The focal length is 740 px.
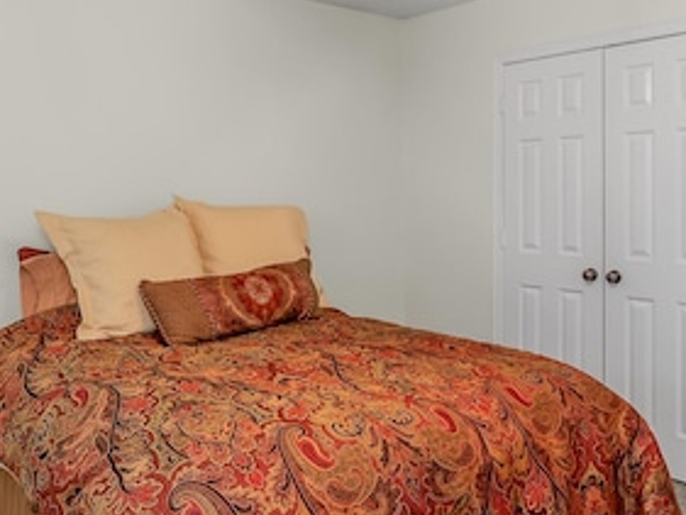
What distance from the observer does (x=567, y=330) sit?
376 centimetres

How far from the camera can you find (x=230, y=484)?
154cm

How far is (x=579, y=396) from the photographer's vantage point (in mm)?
2188

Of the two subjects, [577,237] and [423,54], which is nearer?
[577,237]

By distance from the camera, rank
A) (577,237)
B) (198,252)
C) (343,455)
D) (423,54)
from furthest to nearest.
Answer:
(423,54)
(577,237)
(198,252)
(343,455)

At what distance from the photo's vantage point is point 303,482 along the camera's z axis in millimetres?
1598

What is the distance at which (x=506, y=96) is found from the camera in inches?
154

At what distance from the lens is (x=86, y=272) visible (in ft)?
9.14

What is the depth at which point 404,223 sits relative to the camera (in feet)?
14.9

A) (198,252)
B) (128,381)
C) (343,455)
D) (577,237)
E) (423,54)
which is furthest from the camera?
(423,54)

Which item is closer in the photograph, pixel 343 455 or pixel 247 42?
pixel 343 455

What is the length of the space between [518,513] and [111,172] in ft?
7.66

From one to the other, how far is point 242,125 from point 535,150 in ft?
4.97

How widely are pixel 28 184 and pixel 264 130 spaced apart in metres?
1.25

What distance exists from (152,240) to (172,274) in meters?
0.16

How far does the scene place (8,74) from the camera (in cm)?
307

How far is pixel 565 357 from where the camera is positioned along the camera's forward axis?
12.5 feet

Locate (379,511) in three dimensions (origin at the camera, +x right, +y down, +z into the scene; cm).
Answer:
(8, 55, 166)

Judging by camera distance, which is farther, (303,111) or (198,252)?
(303,111)

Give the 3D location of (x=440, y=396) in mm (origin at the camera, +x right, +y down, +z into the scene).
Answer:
(255, 362, 1970)

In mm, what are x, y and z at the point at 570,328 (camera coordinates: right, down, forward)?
(1134, 349, 3752)

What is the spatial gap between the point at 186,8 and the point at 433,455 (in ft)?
8.67

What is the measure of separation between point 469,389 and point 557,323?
192cm
